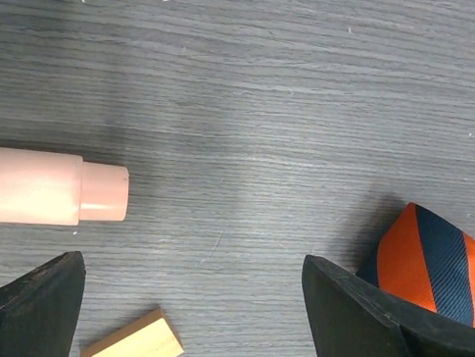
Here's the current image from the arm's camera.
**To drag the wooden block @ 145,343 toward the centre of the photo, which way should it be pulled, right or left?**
right

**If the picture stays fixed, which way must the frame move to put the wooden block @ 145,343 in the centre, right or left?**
left

